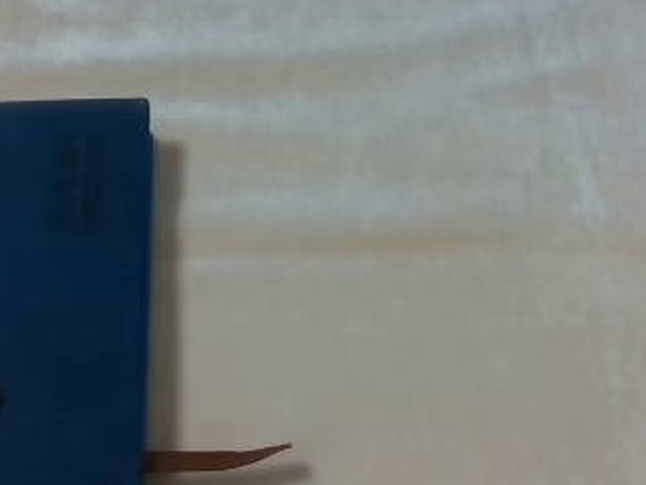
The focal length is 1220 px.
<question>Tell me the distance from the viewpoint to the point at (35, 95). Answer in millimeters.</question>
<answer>Roughly 464 millimeters.</answer>
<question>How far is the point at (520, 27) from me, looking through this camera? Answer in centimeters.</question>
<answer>49.9 centimeters, roughly.</answer>
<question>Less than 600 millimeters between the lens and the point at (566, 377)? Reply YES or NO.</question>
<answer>YES</answer>
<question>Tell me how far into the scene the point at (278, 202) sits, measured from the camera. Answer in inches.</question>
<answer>Maybe 17.4 inches.</answer>
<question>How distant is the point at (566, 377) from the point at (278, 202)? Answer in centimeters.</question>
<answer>approx 11.8 centimeters</answer>
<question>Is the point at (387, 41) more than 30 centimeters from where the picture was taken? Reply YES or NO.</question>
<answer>YES</answer>
